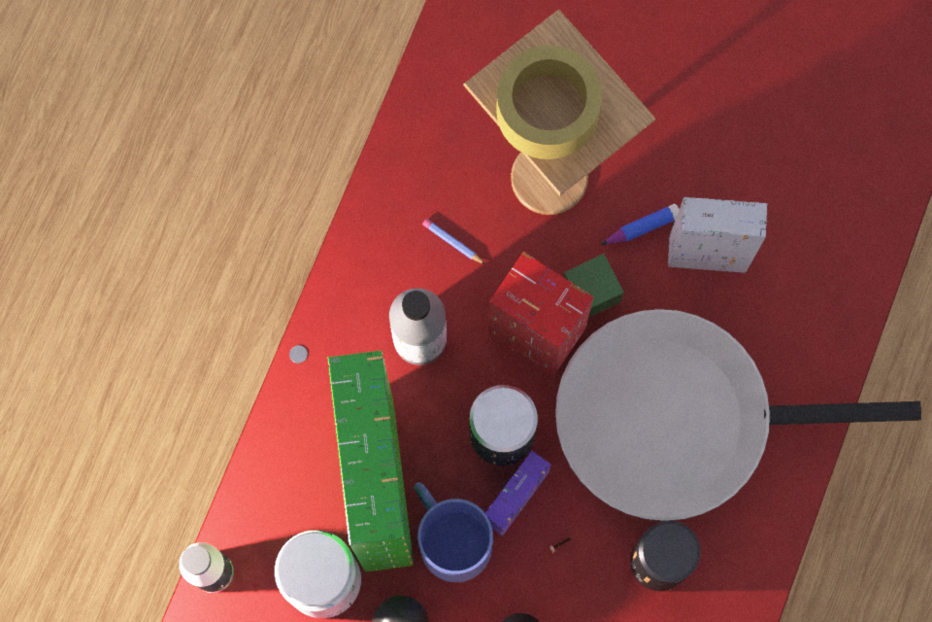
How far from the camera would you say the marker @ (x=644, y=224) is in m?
2.25 m.
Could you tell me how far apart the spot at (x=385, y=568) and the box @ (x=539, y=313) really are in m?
0.34 m.
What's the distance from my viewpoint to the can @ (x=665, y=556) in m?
2.06 m.
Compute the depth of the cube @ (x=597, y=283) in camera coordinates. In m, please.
2.20 m.
